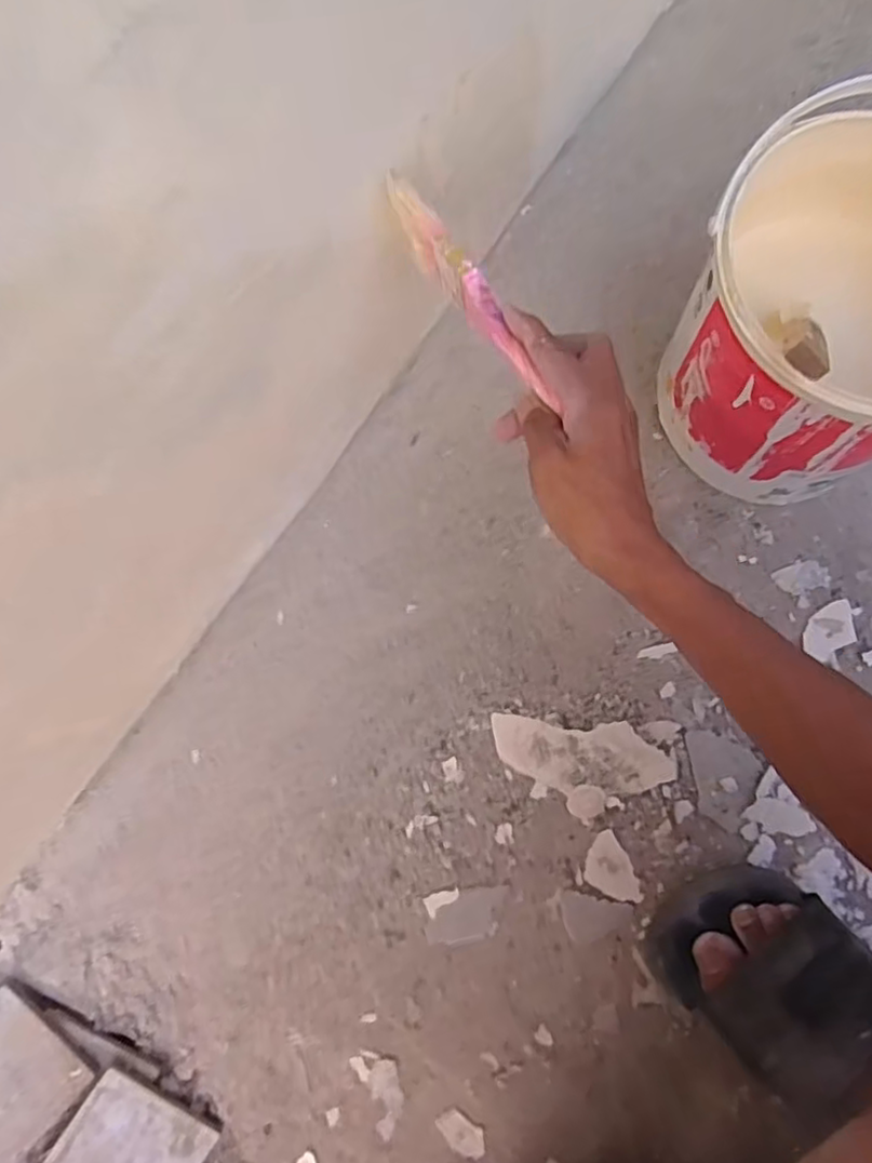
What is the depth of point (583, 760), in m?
0.522
